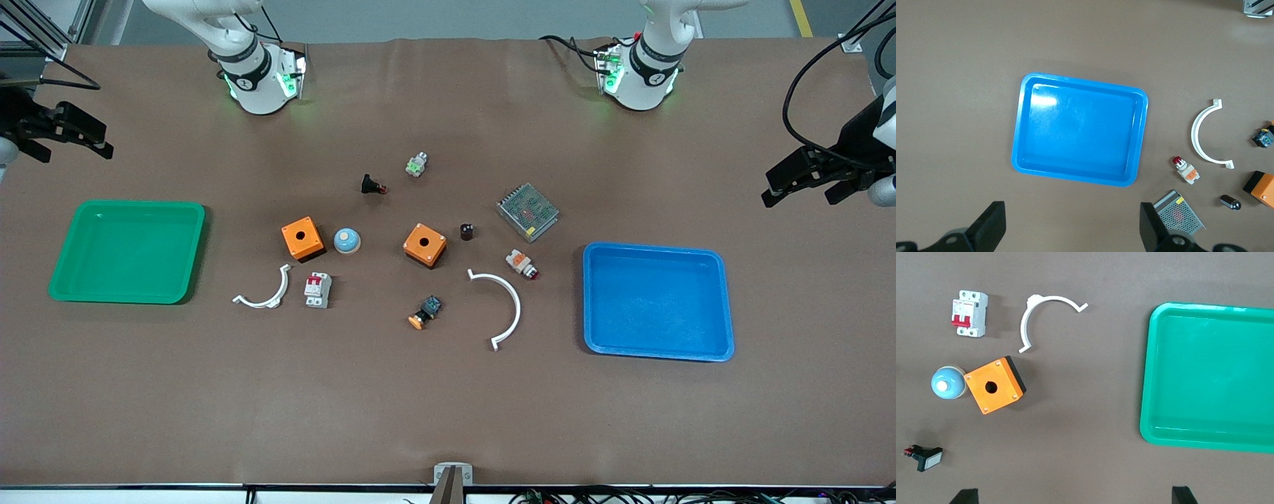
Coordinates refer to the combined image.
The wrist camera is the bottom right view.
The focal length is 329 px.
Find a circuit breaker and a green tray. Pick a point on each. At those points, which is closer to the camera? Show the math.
Circuit breaker: at (970, 315), depth ≈ 54.7 cm
Green tray: at (1239, 376), depth ≈ 61.5 cm
Compare the depths: 54.7 < 61.5
Closer to the camera: circuit breaker
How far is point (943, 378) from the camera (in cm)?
59.4
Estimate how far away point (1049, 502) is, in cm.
67.5
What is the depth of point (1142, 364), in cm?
61.7
